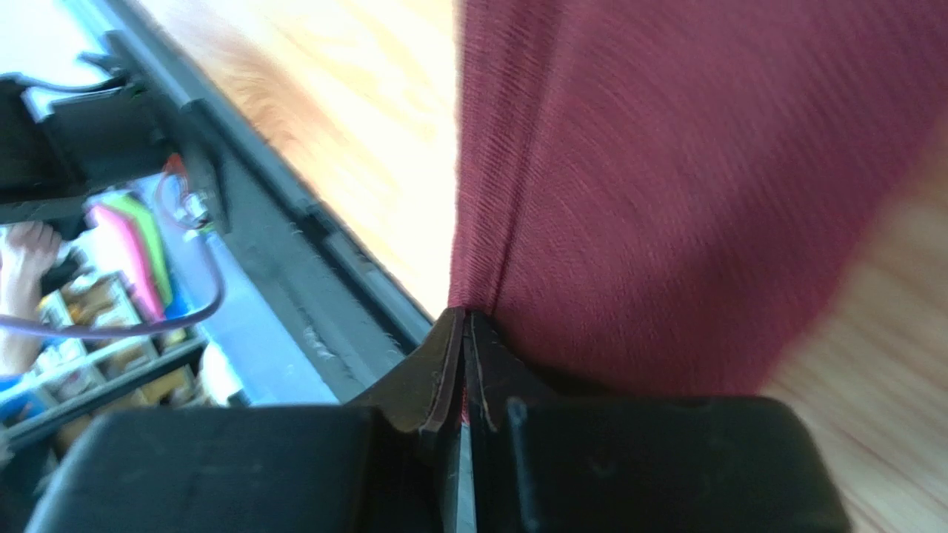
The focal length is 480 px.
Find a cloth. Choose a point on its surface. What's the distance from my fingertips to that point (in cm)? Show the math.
Where the fingertips would meet: at (465, 320), depth ~ 14.9 cm
Cloth: at (696, 134), depth ~ 8.3 cm
Forward = object depth - fingertip depth = 8.3 - 14.9 = -6.6 cm
Right of the fingertips ~ 4.1 cm
Down from the fingertips ~ -4.0 cm
Total distance = sqrt(forward**2 + right**2 + down**2) = sqrt((-6.6)**2 + 4.1**2 + (-4.0)**2) = 8.7 cm
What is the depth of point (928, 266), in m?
0.07
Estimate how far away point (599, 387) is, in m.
0.12
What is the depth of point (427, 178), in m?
0.15
